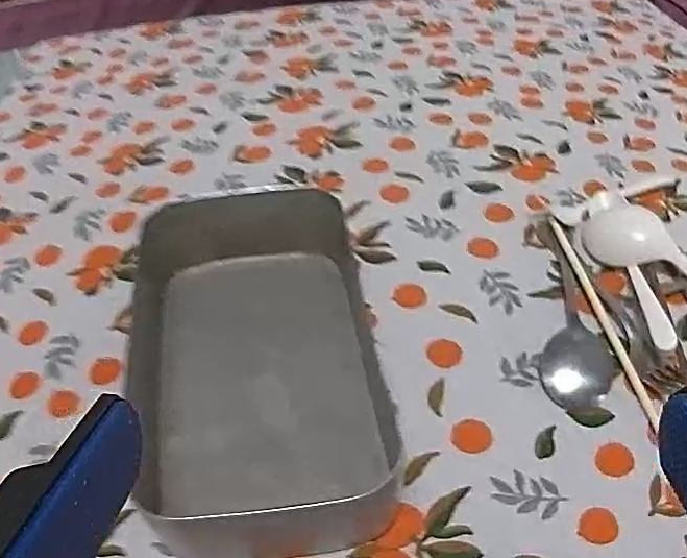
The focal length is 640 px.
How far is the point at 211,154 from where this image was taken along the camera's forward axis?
0.516 meters

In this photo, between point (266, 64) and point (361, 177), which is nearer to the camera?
point (361, 177)

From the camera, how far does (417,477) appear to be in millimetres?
308

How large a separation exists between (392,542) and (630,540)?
11.5 cm

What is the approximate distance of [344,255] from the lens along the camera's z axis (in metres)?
0.395

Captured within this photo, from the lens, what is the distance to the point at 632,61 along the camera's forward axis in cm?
63.2

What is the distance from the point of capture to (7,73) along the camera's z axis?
660 mm

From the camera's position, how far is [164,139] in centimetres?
53.6

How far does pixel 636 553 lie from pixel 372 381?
0.164 meters

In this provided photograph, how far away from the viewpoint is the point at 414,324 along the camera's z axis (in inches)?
15.00

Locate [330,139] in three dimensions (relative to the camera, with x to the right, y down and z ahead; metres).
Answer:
(-0.011, -0.116, 0.526)

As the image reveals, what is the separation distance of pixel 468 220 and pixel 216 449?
0.237 m

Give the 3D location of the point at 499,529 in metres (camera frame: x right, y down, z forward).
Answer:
(0.072, 0.121, 0.285)

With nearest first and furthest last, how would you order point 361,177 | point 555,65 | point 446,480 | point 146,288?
1. point 446,480
2. point 146,288
3. point 361,177
4. point 555,65

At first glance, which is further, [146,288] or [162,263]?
[162,263]

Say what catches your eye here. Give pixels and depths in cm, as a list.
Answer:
- metal spoon (577, 370): 34.7 cm
- white ceramic spoon (634, 238): 39.3 cm
- rectangular metal tray (264, 373): 35.5 cm

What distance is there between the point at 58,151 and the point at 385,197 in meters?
0.301

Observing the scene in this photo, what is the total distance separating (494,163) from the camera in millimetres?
495
